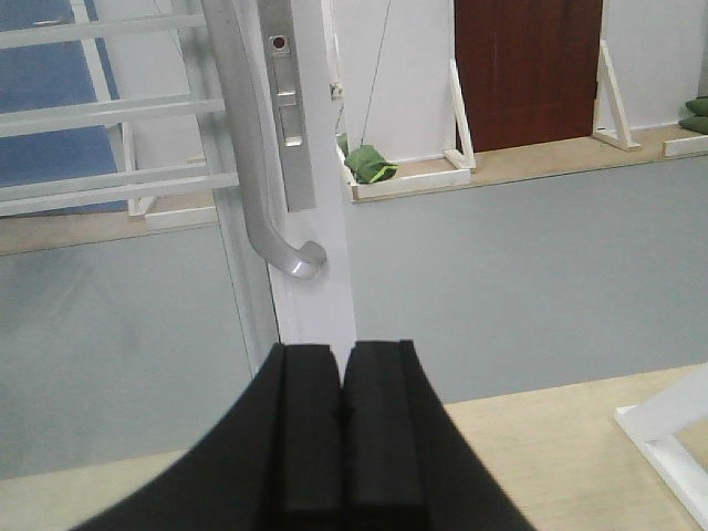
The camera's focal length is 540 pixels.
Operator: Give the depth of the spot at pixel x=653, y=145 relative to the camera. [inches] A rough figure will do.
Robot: Its depth is about 119 inches.
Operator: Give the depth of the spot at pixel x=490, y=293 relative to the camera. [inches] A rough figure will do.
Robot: Its depth is about 75 inches.
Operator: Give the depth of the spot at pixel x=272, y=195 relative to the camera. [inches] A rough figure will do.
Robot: Its depth is about 20 inches.
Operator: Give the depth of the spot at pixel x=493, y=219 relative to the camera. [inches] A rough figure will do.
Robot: Its depth is about 97 inches.
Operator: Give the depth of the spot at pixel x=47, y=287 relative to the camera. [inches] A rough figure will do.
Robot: Its depth is about 22 inches.
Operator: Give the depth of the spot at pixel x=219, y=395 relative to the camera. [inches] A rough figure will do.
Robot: Its depth is about 25 inches.
